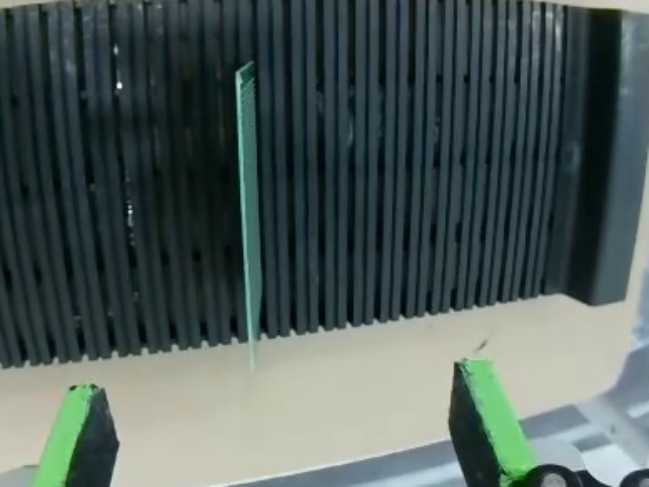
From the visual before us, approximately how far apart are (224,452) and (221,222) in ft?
0.52

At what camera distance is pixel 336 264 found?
0.32 metres

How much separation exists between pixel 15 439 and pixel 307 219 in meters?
0.22

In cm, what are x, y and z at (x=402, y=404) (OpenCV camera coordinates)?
(5.1, 10.5, 38.3)

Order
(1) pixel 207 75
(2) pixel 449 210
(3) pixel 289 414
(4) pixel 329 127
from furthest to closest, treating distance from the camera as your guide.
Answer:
1. (3) pixel 289 414
2. (2) pixel 449 210
3. (4) pixel 329 127
4. (1) pixel 207 75

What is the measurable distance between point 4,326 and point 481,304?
26.5cm

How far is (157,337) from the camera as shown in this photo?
0.987ft

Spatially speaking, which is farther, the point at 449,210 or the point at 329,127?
the point at 449,210

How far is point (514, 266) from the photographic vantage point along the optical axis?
346mm

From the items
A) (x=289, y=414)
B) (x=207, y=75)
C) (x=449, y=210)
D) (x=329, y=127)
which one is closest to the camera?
(x=207, y=75)

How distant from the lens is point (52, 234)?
10.48 inches

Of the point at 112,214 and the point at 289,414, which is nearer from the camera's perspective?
the point at 112,214

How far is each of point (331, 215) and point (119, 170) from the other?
0.350 feet

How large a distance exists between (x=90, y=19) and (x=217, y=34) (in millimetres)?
58

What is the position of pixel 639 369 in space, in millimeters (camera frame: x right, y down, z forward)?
(992, 399, 1698)

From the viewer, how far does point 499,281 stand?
350 millimetres

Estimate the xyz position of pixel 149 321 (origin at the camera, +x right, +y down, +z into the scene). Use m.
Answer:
(-0.088, 0.039, 0.294)

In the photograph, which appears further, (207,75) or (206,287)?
(206,287)

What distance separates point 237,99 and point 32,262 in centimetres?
12.7

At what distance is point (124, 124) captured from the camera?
262 mm

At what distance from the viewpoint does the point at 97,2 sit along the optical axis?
24.0 cm

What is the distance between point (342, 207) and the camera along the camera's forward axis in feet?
0.99

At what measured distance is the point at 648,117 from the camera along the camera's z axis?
31.2cm
